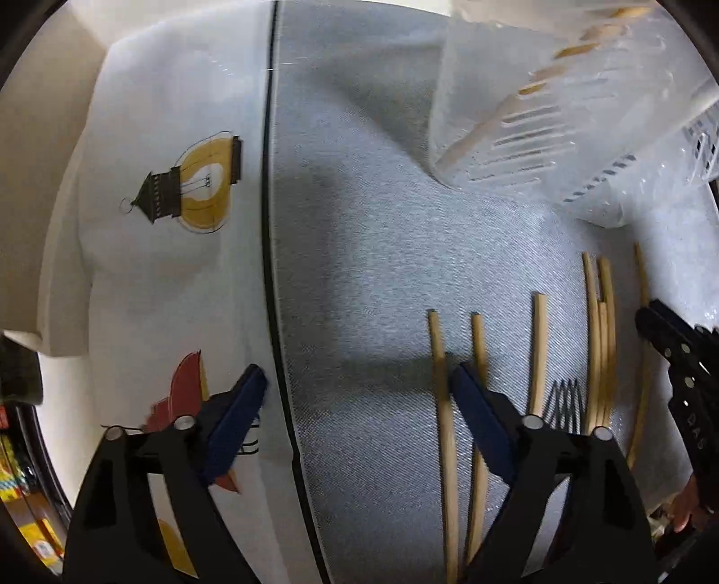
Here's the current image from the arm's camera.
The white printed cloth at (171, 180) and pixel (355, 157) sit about 10.6 cm from each other.
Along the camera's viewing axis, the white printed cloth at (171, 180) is 12.2 cm out.
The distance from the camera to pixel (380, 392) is 11.5 cm.
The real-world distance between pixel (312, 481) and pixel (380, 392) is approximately 5.7 cm.
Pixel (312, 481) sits 10.8 cm from the camera.
